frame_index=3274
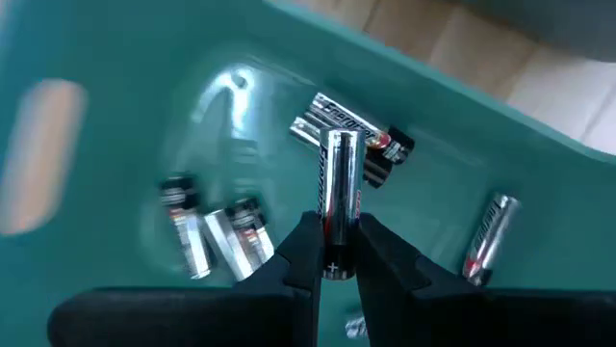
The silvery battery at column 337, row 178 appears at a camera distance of 0.092 metres.
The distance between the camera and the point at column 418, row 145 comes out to 0.149 metres.
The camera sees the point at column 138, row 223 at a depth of 0.147 metres.
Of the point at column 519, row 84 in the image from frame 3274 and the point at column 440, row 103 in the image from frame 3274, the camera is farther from the point at column 519, row 84 in the image from frame 3274.
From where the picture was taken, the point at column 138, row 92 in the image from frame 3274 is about 0.115 metres away.
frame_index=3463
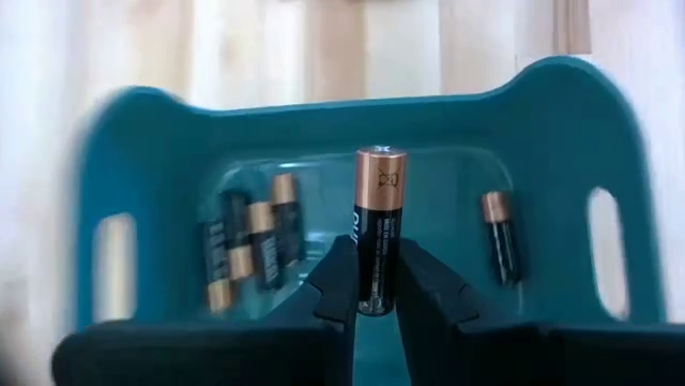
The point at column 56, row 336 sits 0.206 metres from the camera.
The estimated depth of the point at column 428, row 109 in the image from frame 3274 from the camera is 0.125 metres.
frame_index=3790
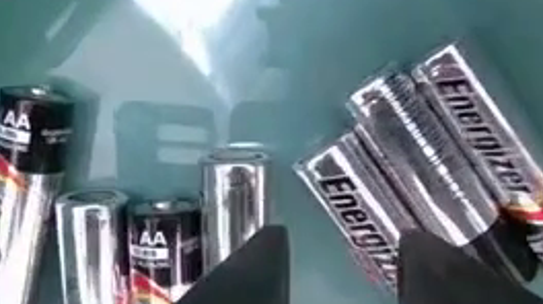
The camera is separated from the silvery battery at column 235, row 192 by 0.125 metres.
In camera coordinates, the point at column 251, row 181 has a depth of 0.126 metres.
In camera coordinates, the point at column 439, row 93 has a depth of 0.120 metres.
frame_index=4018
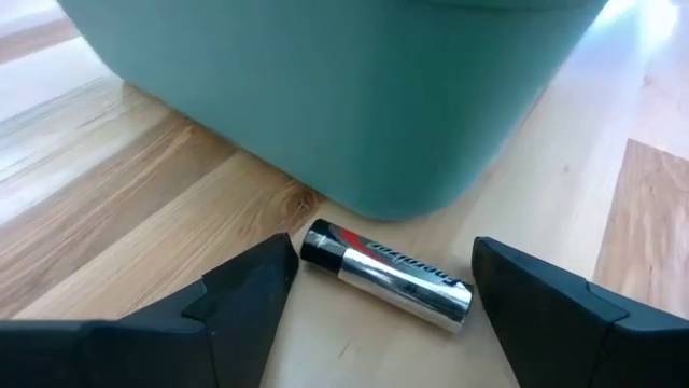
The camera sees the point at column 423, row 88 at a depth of 0.070 metres.
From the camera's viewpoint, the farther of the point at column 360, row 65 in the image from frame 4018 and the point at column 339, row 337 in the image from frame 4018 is the point at column 339, row 337 in the image from frame 4018.
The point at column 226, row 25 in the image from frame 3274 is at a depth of 0.124 metres.
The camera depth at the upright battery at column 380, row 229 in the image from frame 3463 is 0.094 metres.
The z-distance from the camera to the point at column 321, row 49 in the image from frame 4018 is 0.072 metres.
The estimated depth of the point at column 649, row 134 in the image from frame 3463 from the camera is 0.191 metres.
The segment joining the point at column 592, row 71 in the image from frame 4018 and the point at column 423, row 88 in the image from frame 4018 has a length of 0.159 metres.
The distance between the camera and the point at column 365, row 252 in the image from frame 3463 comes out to 0.097 metres.
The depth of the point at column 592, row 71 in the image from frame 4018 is 0.176 metres.
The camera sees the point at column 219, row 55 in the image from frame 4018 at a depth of 0.094 metres.
